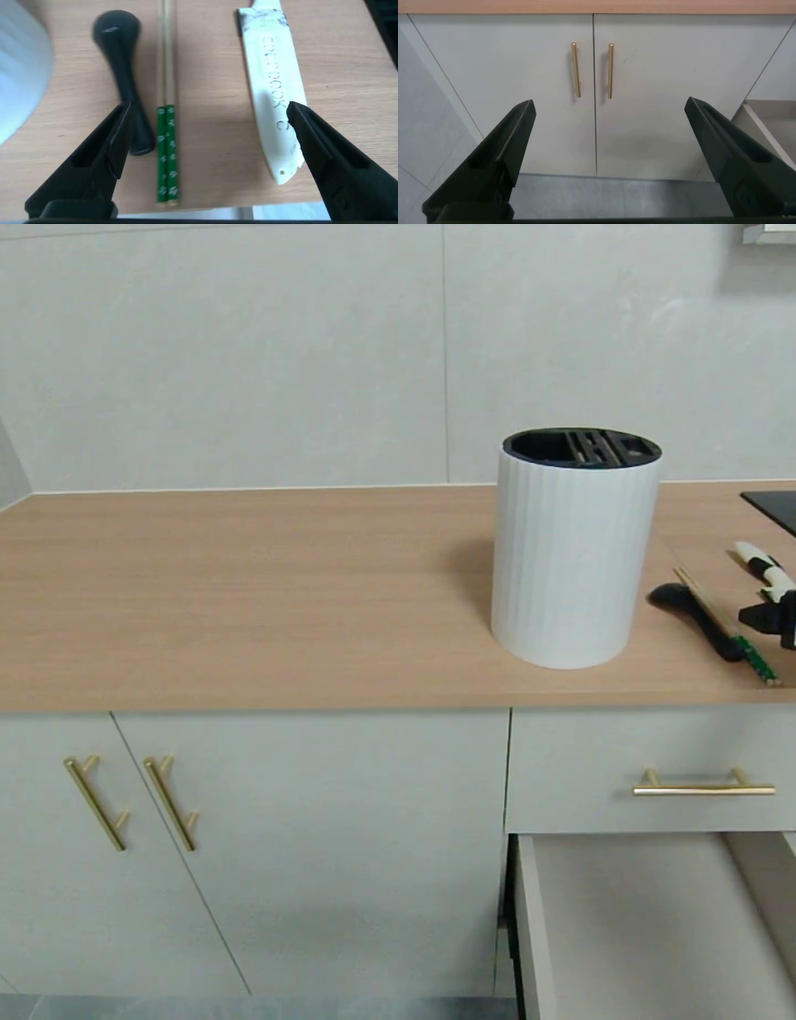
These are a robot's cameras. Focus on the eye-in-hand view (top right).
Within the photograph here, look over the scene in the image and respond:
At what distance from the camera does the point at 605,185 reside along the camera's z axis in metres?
0.88

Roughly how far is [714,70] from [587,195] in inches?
25.91

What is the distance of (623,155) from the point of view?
27.15 inches

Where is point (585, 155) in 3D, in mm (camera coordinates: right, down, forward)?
(-31, 137, 693)

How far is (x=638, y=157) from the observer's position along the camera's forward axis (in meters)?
0.70

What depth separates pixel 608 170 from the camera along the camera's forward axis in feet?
2.48

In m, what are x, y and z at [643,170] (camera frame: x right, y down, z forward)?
(0.183, 0.207, 0.760)

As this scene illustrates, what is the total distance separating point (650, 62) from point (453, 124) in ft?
1.78

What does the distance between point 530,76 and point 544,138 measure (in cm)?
22.9

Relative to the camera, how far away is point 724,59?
0.44m

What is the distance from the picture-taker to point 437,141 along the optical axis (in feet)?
1.67

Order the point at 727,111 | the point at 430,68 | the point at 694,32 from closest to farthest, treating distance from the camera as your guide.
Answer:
the point at 694,32 < the point at 430,68 < the point at 727,111

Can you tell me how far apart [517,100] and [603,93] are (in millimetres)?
223

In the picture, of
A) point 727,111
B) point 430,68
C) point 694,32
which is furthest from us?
point 727,111

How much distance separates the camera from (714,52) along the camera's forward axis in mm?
425

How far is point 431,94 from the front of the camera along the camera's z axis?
0.48 meters

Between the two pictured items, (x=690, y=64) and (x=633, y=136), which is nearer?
(x=690, y=64)

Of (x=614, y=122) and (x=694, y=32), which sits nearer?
(x=694, y=32)

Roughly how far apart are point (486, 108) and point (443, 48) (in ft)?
0.57

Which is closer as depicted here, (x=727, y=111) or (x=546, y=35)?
(x=546, y=35)

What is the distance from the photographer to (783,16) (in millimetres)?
372

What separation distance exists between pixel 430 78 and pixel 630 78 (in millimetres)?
470

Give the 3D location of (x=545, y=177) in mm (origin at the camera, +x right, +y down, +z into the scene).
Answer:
(-216, 275, 900)
